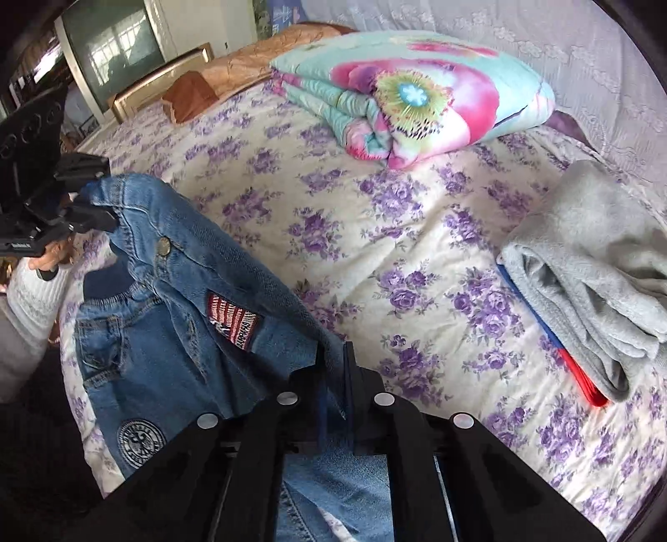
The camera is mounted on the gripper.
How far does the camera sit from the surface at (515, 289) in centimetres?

21.1 cm.

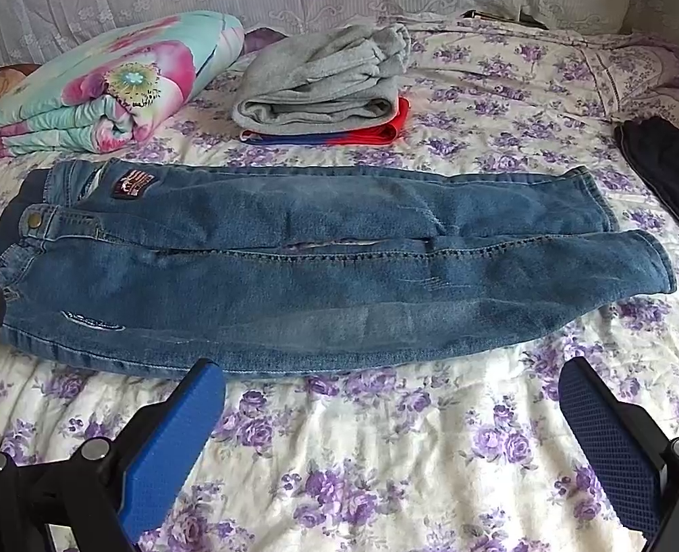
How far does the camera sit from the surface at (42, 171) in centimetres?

39.9 cm.

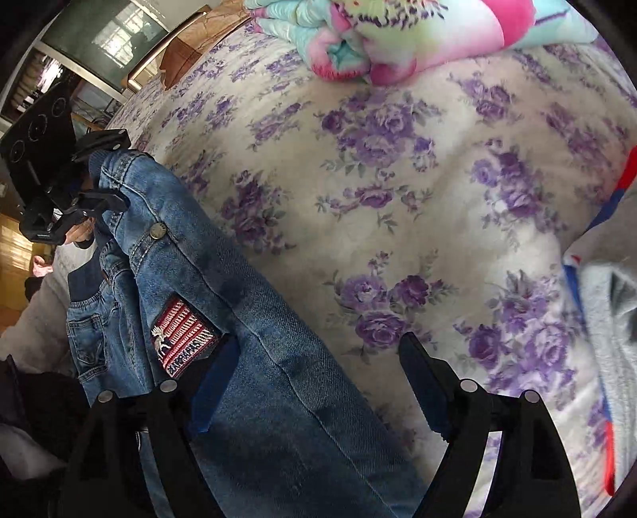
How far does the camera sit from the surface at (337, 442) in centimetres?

9.4 cm.

